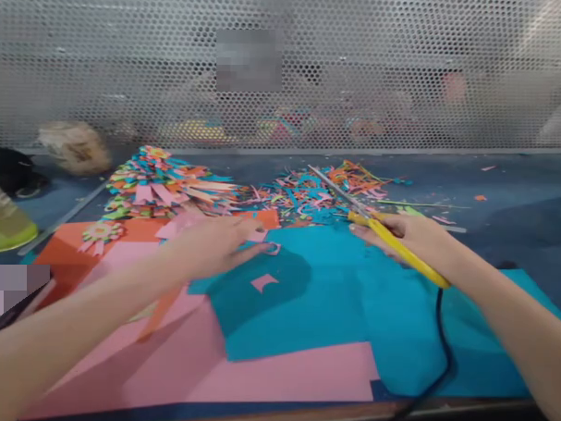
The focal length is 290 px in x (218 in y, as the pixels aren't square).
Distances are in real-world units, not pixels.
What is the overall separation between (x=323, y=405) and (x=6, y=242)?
0.433 metres

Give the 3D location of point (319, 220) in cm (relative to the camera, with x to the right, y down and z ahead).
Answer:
(6.1, 2.0, 43.6)

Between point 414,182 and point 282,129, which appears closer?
point 414,182

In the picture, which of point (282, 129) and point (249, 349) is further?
point (282, 129)

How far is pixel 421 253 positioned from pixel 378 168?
39.8cm

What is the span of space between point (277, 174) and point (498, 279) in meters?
0.431

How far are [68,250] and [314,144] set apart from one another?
1.802ft

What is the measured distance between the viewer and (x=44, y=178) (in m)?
0.563

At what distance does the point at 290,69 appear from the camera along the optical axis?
3.410ft

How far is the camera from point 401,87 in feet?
3.370

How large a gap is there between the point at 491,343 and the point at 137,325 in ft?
1.108

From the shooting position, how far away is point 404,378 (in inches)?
9.25

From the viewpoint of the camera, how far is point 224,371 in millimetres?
252

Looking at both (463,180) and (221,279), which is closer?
(221,279)

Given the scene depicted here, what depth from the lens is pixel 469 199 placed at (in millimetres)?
486

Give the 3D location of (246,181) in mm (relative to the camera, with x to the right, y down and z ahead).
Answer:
(-61, -72, 549)

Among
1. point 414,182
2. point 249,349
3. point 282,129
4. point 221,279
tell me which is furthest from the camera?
point 282,129

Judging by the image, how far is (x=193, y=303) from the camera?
1.032ft

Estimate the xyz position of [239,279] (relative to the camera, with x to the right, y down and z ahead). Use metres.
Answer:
(-0.044, 0.103, 0.338)

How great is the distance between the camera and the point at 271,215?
1.472ft

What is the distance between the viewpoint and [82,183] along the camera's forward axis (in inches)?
22.58

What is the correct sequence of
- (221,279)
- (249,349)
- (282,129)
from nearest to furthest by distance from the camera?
(249,349), (221,279), (282,129)

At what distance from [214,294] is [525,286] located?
1.166 ft
